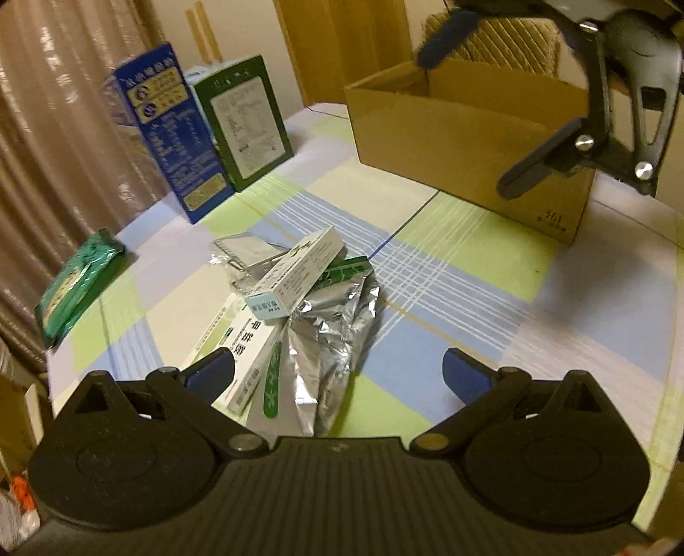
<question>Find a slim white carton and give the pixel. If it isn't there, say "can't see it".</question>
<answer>(295,274)</answer>
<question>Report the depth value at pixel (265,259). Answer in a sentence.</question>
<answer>I'd say 31.4 cm.</answer>
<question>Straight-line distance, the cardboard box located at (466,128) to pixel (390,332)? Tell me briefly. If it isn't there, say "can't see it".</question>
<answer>Straight line: 22.8 cm.</answer>
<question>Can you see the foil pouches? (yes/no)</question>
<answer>yes</answer>
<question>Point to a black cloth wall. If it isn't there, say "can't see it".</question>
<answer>can't see it</answer>
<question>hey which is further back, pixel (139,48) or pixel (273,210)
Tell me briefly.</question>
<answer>pixel (139,48)</answer>
